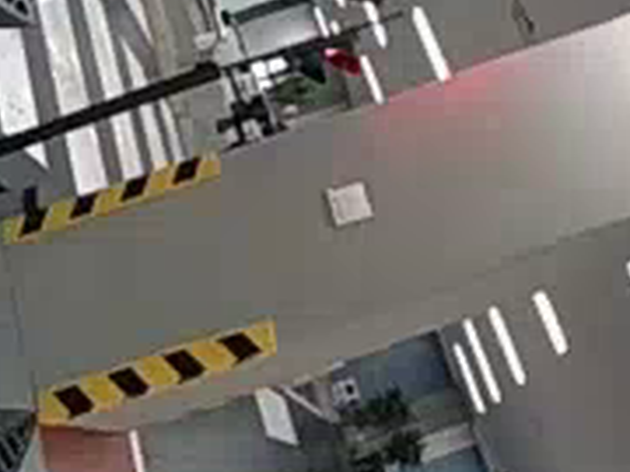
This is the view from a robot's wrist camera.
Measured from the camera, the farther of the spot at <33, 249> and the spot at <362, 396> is the spot at <362, 396>.
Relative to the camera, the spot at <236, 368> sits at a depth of 2.6 m.
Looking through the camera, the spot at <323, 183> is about 2.5 m away.
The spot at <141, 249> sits 2.5 m from the camera.
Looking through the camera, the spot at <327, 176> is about 2.5 m away.
